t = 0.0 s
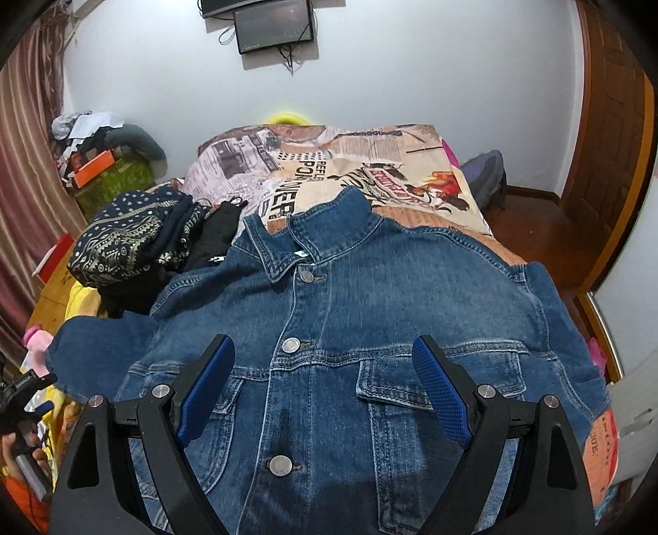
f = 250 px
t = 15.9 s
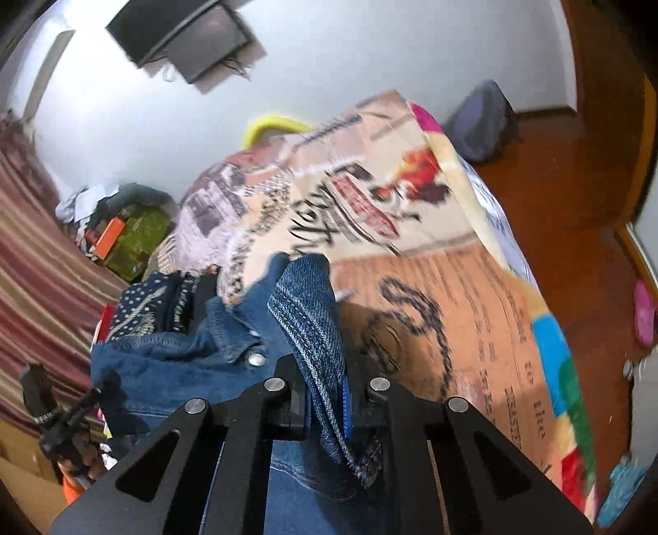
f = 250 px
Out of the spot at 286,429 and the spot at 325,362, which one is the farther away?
The spot at 325,362, by depth.
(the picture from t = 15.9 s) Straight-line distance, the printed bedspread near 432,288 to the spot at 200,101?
It comes to 147.1 centimetres.
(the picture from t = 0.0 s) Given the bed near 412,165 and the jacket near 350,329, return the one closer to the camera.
The jacket is closer.
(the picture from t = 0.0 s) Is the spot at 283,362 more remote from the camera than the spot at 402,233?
No.
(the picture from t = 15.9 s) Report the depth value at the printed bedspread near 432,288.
Roughly 25.6 centimetres from the viewpoint.
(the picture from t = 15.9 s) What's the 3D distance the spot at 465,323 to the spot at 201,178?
Estimated: 79.4 centimetres.
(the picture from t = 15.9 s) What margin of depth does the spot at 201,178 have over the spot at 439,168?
I'd say 25.9 centimetres.
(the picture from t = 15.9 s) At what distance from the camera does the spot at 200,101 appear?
105.0 centimetres, roughly.
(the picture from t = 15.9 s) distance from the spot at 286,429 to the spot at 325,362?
~3.3 centimetres
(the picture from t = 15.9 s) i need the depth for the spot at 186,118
I'd say 111.3 centimetres.
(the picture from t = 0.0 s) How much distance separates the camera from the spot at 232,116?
Approximately 123.1 centimetres.
